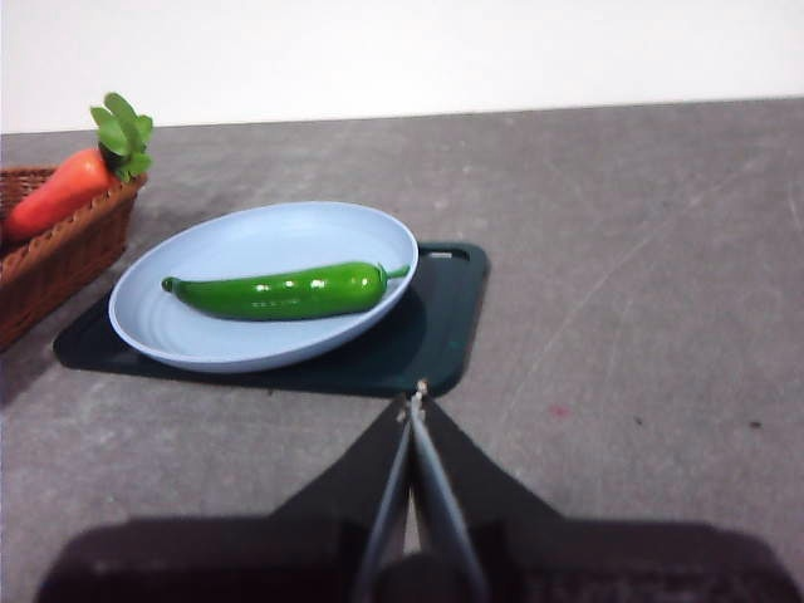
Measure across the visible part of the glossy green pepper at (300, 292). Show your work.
Actual span ≈ 13.3 cm
Edge pixels: (185, 302), (385, 285)
Span in pixels = sqrt((385 - 185)^2 + (302 - 285)^2) = 201 px
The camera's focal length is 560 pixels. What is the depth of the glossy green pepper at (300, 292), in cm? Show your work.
Depth = focal length * actual span / span in pixels = 560 * 13.3 / 201 = 37.1 cm
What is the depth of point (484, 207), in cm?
48.8
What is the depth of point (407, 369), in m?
0.321
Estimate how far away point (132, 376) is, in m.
0.346
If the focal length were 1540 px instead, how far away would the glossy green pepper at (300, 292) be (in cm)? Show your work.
Depth = focal length * actual span / span in pixels = 1540 * 13.3 / 201 = 101.9 cm
